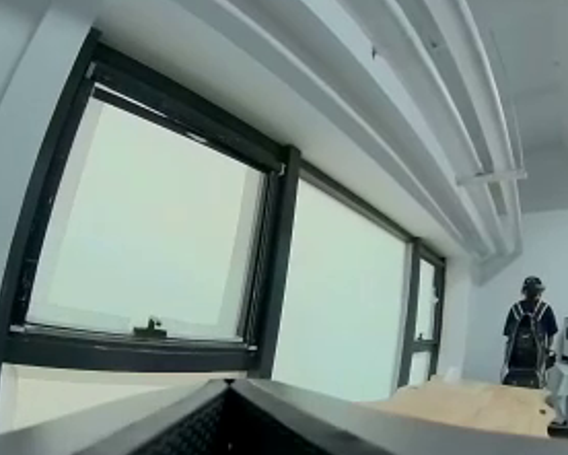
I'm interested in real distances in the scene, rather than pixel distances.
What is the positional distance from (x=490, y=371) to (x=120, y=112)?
165.92 inches

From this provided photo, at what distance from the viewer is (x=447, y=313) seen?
314.6 cm

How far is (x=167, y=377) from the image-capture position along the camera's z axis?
0.935 m

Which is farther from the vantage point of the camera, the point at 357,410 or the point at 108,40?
the point at 108,40

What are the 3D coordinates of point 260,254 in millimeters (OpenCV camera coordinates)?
(-94, 108, 1247)

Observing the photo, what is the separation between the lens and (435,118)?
1.368m

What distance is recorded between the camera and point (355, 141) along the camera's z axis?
1.272m

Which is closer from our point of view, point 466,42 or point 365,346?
point 466,42

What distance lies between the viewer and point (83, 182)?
787mm

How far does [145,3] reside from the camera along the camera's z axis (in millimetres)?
638

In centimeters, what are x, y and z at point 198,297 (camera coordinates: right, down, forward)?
(-30.7, 25.8, 108.1)

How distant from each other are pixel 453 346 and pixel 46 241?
3.557 m

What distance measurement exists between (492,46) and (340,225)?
7.112 ft

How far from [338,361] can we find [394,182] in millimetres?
1040

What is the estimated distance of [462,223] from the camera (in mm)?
2709

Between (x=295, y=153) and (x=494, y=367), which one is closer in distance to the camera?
(x=295, y=153)

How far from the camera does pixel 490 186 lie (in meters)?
2.184

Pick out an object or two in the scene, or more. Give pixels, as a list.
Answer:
- person [529,326]
